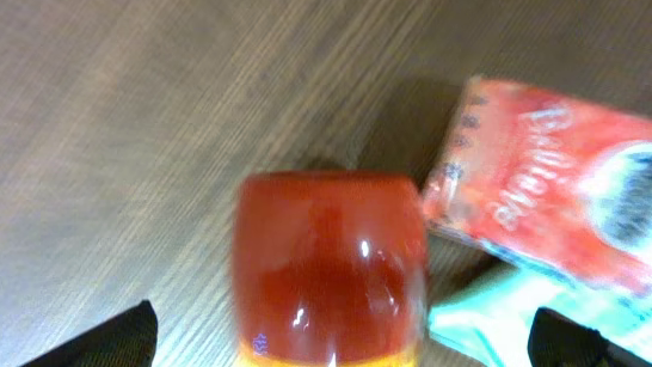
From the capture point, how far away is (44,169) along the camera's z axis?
16.1cm

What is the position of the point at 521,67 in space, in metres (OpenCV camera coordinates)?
(0.081, -0.048, 0.156)

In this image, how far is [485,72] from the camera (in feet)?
0.51

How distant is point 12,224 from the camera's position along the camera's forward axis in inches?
6.33

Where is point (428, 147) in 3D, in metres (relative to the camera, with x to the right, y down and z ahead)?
(0.042, -0.015, 0.157)

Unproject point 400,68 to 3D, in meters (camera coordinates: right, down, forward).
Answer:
(0.031, -0.047, 0.158)

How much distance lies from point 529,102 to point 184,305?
0.490ft

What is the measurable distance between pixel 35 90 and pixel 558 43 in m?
0.21

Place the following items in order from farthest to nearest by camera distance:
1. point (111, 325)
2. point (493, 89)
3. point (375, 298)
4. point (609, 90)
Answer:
point (609, 90)
point (493, 89)
point (375, 298)
point (111, 325)

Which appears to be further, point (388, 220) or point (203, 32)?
point (203, 32)

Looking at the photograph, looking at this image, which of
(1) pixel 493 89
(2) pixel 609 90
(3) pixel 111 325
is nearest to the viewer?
(3) pixel 111 325

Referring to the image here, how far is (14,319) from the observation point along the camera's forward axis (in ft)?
0.53

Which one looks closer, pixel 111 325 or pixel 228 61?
pixel 111 325

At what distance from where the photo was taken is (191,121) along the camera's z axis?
0.16 metres

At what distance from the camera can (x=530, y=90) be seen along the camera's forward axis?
0.12m

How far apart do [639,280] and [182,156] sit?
0.16 metres

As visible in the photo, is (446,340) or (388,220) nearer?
(388,220)

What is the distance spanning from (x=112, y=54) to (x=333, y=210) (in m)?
0.12

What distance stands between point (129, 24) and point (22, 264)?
0.11 m

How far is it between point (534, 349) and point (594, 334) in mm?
21

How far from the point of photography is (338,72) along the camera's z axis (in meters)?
0.16

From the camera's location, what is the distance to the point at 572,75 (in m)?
0.16

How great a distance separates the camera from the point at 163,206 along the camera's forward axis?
6.28 inches
